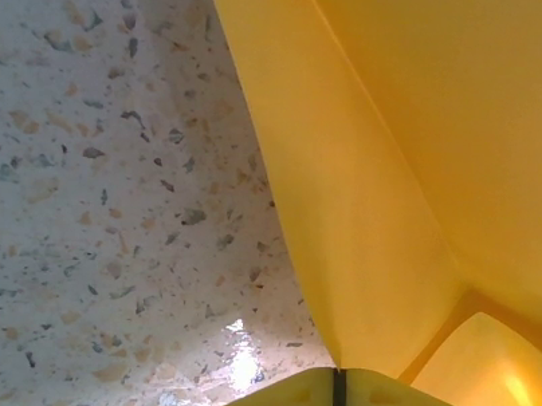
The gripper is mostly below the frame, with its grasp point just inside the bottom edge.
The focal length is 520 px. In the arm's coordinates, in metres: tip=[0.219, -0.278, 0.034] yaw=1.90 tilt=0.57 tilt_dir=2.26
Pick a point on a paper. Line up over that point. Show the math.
Paper: at (509, 86)
Going straight down, the gripper lands at: (283, 335)
Gap right in the image ≈ 0.036 m
Gap up in the image ≈ 0.053 m
Image right, in the arm's axes = (cos(yaw), sin(yaw)) = (cos(1.90), sin(1.90)) = (-0.323, 0.946)
Image up, in the arm's axes = (-sin(yaw), cos(yaw)) = (-0.946, -0.323)
Move = gap right × image right + gap up × image up = 0.036 × (-0.323, 0.946) + 0.053 × (-0.946, -0.323) = (-0.062, 0.017) m
New position = tip + move = (0.219, -0.278) + (-0.062, 0.017) = (0.157, -0.261) m
Distance to move = √((-0.062)² + 0.017²) = 0.064 m
Lined up already (within 0.02 m)? 0.064 ≥ 0.02, so no
